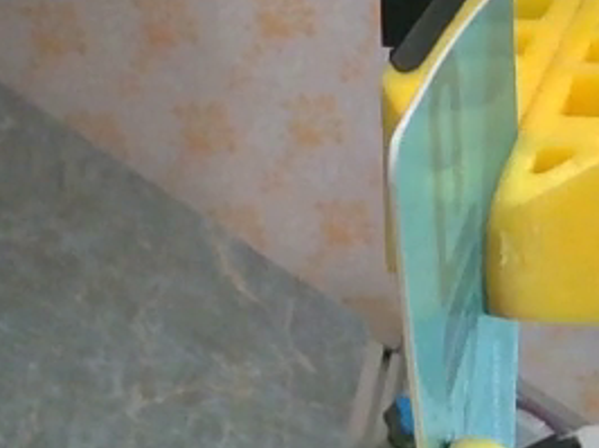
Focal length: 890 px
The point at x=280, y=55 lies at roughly 71.8 cm from the camera.
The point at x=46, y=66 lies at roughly 76.3 cm from the camera.
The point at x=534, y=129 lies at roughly 11.7 cm from the camera.
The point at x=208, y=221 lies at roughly 73.0 cm from the camera.
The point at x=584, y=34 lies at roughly 13.1 cm from the camera.
